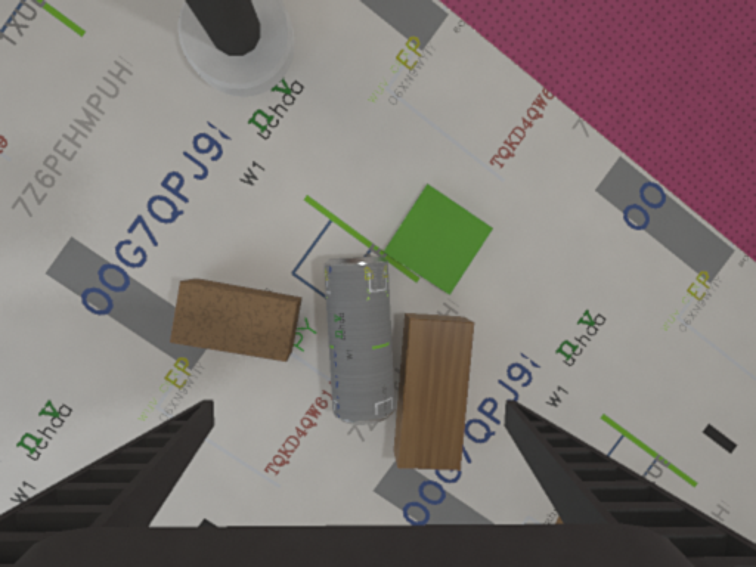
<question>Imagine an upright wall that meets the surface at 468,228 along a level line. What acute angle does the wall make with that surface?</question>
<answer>About 90 degrees.</answer>
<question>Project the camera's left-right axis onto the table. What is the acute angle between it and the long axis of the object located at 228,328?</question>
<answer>About 11 degrees.</answer>
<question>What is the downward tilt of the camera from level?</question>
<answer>About 84 degrees.</answer>
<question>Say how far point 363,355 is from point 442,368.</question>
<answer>About 3 inches.</answer>
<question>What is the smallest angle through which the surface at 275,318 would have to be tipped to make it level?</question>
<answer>About 0 degrees.</answer>
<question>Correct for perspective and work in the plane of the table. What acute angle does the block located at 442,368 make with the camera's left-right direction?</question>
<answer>About 86 degrees.</answer>
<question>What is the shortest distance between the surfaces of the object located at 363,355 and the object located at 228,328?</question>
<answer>About 1 inch.</answer>
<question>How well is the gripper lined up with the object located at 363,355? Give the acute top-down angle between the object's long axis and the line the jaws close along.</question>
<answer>About 86 degrees.</answer>
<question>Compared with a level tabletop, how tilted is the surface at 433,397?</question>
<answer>About 0 degrees.</answer>
